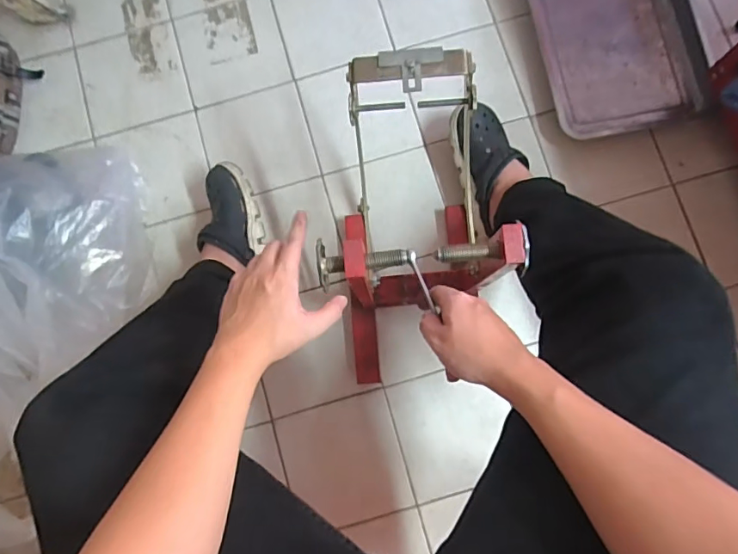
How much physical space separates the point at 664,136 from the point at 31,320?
101.5 centimetres

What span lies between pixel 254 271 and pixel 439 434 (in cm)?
50.3

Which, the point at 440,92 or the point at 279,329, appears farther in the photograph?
the point at 440,92

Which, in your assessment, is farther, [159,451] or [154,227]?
[154,227]

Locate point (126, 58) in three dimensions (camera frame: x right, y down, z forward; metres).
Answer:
(-0.452, -0.405, 0.916)

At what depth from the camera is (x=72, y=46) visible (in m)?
0.930

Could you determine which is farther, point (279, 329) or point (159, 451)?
point (279, 329)

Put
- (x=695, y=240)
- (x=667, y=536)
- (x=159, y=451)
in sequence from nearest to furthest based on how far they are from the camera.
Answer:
(x=667, y=536) → (x=159, y=451) → (x=695, y=240)

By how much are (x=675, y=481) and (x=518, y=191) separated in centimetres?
51.3

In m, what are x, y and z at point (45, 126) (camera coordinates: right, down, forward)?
(-0.592, -0.276, 0.900)

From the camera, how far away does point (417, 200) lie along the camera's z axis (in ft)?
2.898

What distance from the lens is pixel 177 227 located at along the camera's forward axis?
2.923ft

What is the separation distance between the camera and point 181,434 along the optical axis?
36.5 cm

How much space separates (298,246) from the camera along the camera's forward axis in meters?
0.474

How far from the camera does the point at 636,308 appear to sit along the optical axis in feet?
1.351

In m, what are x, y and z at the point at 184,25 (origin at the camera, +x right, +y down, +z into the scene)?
(-0.347, -0.473, 0.926)

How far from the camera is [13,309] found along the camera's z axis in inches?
25.15

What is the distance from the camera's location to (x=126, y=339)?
0.543 meters

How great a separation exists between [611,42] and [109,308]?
963mm

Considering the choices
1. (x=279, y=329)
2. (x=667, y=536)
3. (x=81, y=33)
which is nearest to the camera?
(x=667, y=536)

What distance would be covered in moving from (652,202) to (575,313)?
511 mm

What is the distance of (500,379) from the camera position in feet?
1.271

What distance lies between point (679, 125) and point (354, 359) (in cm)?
68.2
